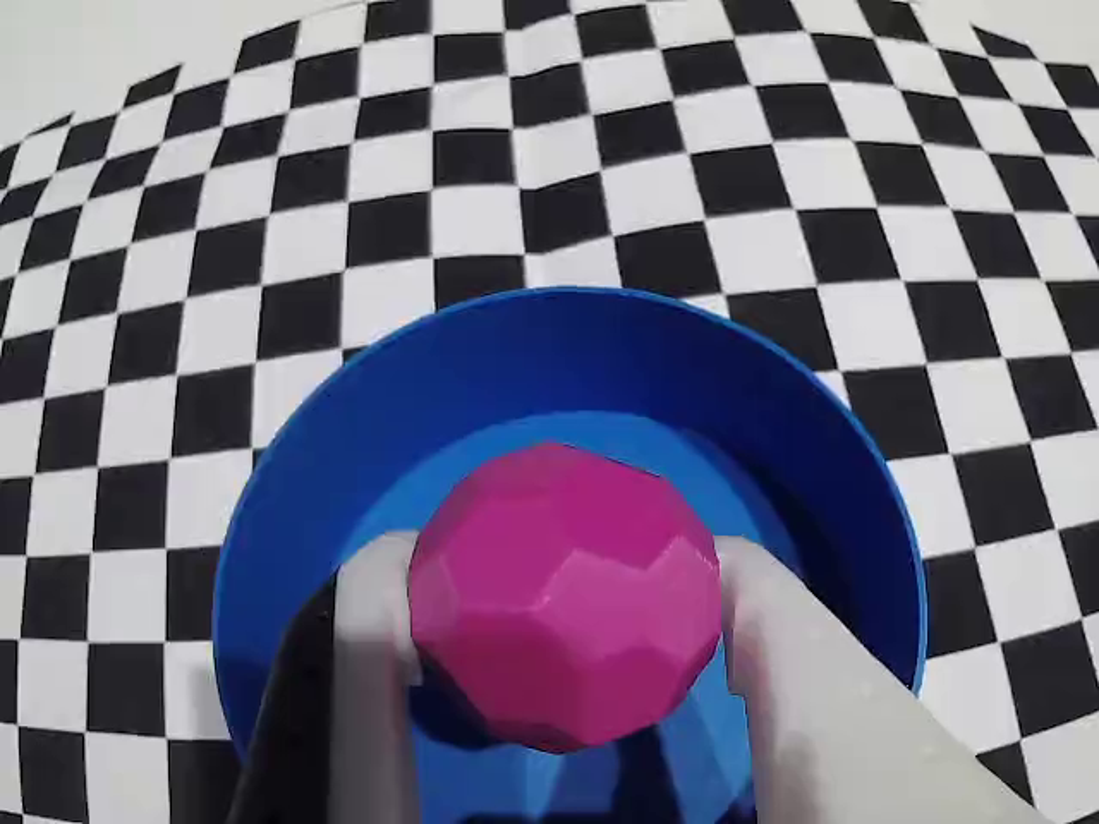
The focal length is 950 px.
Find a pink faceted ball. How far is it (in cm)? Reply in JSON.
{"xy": [567, 591], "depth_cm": 9.9}
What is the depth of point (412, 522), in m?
0.17
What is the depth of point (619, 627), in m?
0.10
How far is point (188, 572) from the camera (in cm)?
16.7
